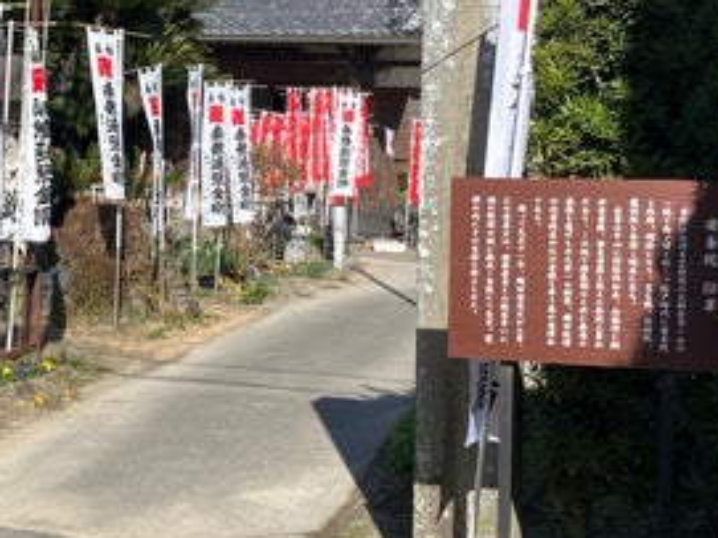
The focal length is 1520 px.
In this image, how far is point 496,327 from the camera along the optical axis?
5635 millimetres

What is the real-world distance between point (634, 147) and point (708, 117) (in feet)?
1.17

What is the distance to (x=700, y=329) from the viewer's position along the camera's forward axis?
5.36 meters

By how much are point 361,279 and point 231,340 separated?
6.44 metres

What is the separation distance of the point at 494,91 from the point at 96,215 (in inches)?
386

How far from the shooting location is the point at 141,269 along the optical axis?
1593 cm

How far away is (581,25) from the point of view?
22.4 ft

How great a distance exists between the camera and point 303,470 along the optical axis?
9349mm

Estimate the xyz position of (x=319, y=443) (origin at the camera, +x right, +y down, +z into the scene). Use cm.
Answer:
(-27, 116, 1014)

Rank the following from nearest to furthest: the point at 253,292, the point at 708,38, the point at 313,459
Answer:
the point at 708,38 < the point at 313,459 < the point at 253,292

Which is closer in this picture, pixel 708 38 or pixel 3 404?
pixel 708 38

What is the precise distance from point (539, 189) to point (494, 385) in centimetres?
120

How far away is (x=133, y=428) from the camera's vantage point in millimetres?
10459

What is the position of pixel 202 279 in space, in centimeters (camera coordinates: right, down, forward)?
(-186, 13, 1802)

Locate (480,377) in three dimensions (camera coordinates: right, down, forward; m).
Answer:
(0.51, 0.46, 6.47)

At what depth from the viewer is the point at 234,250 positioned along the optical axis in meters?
18.5

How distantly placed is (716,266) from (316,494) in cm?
393

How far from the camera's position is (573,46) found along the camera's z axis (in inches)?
267

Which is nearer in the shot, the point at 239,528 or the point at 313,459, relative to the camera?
the point at 239,528

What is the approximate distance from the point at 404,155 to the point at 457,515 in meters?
21.0

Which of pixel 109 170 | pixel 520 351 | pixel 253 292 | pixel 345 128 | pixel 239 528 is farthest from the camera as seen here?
pixel 345 128

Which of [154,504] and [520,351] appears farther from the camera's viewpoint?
[154,504]

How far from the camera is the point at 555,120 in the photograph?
682cm
